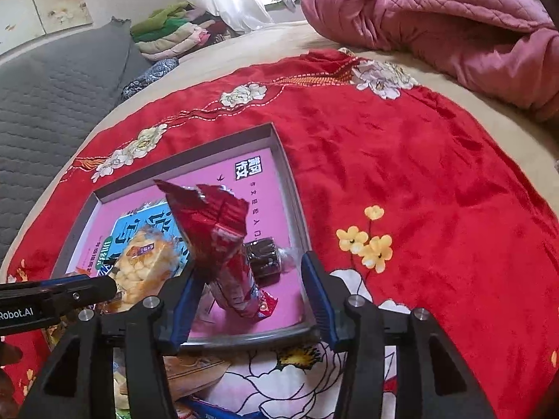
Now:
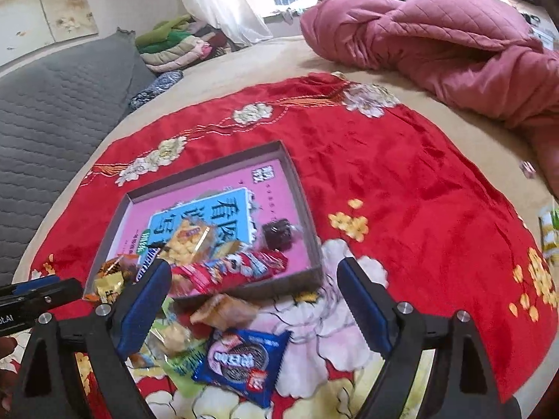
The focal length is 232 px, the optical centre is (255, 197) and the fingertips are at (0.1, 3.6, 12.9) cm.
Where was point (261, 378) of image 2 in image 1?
out of view
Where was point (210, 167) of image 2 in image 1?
[186, 158]
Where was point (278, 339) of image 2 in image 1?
out of view
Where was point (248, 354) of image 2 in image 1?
out of view
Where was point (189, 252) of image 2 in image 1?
[139, 278]
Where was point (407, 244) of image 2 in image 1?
[445, 276]
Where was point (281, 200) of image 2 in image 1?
[268, 204]
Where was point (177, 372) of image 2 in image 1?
out of view
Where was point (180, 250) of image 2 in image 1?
[128, 275]
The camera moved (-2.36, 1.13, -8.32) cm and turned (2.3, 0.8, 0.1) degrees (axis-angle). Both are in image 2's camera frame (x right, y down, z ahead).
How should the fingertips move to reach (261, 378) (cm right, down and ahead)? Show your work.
Match in image 1: out of view, so can't triangulate
Depth by eye ~ 13.6 cm
Right of the camera ~ 0.4 cm
Down from the camera ~ 13.8 cm
Offset = (right, down, depth) - fingertips = (0.4, 13.8, 13.6) - (0.1, 3.6, 12.9) = (0.3, 10.2, 0.7) cm
Between the fingers? no
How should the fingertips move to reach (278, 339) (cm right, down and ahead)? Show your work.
Match in image 1: out of view, so can't triangulate
Depth by eye ~ 15.5 cm
Right of the camera ~ 1.8 cm
Down from the camera ~ 11.1 cm
Offset = (right, down, depth) - fingertips = (1.8, 11.1, 15.5) - (0.1, 3.6, 12.9) = (1.7, 7.5, 2.6) cm
Between the fingers? no
